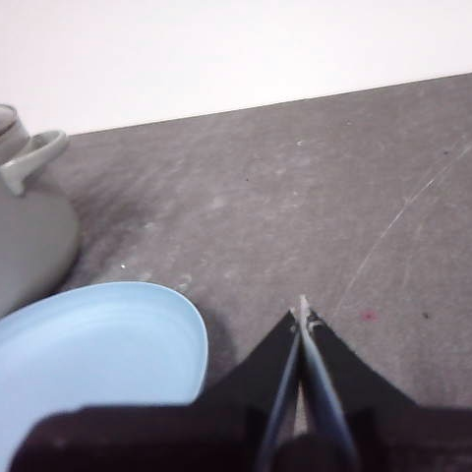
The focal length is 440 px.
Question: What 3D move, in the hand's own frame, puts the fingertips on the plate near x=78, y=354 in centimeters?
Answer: 15.5 centimetres left; 11.7 centimetres down; 14.3 centimetres forward

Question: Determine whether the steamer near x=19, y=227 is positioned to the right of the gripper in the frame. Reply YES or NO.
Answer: NO

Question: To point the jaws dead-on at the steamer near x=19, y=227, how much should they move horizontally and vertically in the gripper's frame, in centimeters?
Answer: 21.1 centimetres left; 4.3 centimetres down

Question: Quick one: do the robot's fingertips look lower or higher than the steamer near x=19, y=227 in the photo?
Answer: lower

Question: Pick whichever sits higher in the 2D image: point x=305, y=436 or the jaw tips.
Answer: the jaw tips

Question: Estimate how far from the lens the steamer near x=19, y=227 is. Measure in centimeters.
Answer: 33.3 centimetres

